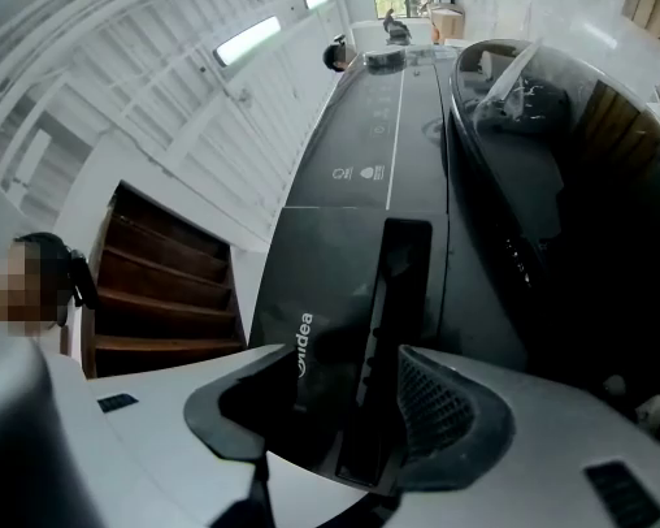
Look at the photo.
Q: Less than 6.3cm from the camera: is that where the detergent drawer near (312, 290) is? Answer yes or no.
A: No
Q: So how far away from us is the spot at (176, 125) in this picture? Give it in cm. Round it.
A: 125
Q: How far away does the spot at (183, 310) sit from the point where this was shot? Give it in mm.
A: 1275
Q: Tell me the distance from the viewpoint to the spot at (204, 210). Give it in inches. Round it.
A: 62
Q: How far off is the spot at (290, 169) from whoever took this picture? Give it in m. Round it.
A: 3.01
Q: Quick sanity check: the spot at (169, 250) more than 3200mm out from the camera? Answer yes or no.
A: No
